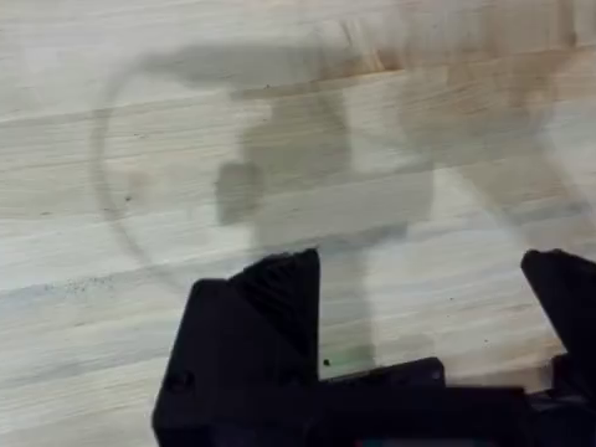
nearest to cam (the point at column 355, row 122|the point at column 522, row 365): point at column 355, row 122
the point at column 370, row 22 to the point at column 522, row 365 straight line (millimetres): 384
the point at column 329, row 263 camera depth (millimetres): 428
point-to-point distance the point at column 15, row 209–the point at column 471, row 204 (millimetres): 404
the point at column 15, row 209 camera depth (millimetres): 388
